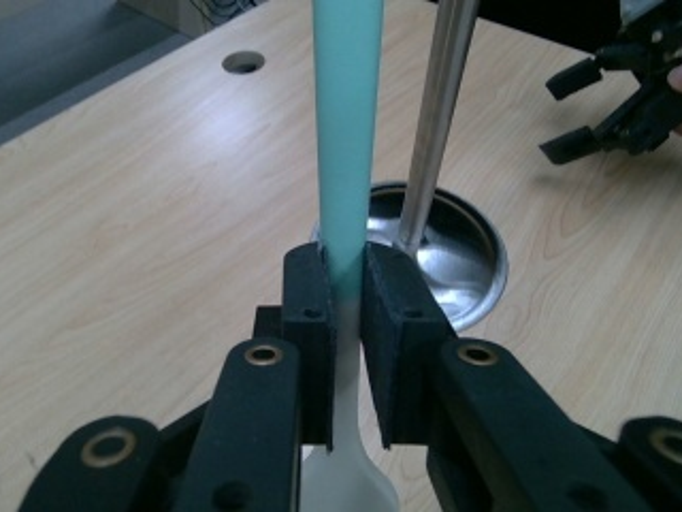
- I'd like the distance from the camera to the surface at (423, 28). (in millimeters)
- Somewhere near 568 millimeters.
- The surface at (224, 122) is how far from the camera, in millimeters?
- Looks like 460 millimeters.
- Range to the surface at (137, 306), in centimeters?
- Its depth is about 32.7 centimeters.
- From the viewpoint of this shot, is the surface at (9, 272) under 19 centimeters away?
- No
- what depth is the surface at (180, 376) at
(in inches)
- About 11.6 inches from the camera.
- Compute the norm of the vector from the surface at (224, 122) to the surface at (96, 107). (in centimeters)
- Close to 14.6 centimeters.
